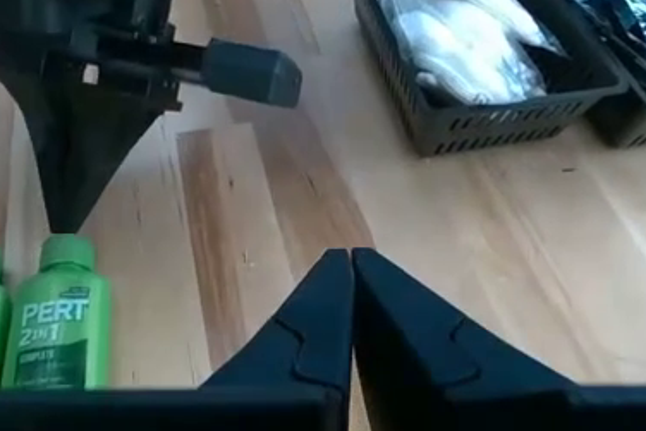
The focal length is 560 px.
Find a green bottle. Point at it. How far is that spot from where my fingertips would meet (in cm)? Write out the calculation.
Where the fingertips would meet: at (360, 267), depth ≈ 10.9 cm
Green bottle: at (59, 344), depth ≈ 21.4 cm
Forward = object depth - fingertip depth = 21.4 - 10.9 = 10.5 cm
Right of the fingertips ≈ -10.6 cm
Down from the fingertips ≈ 4.8 cm
Total distance = sqrt(forward^2 + right^2 + down^2) = sqrt(10.5^2 + (-10.6)^2 + 4.8^2) = 15.7 cm
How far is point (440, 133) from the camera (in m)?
0.283
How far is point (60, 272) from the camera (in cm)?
23.4
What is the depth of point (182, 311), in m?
0.251
